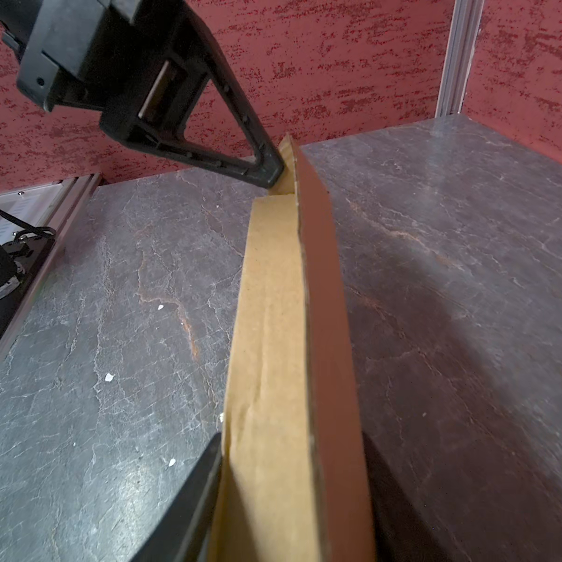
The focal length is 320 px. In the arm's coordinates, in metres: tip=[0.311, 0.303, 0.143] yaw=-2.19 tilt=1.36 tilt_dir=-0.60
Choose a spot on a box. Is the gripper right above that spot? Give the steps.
Box: at (280, 341)
Going straight down, the gripper lands at: (282, 452)
Offset right in the image ≈ 0.001 m
Offset up in the image ≈ 0.023 m
Image right, in the arm's axes = (cos(yaw), sin(yaw)) = (cos(-2.19), sin(-2.19)) = (-0.580, -0.814)
Image up, in the arm's axes = (-sin(yaw), cos(yaw)) = (0.814, -0.580)
Move = offset right × image right + offset up × image up = 0.001 × (-0.580, -0.814) + 0.023 × (0.814, -0.580) = (0.018, -0.014) m
New position = tip + move = (0.311, 0.303) + (0.018, -0.014) = (0.329, 0.289) m
Length of the move = √(0.018² + (-0.014)²) = 0.023 m
Lined up (within 0.02 m)? 0.023 ≥ 0.02, so no
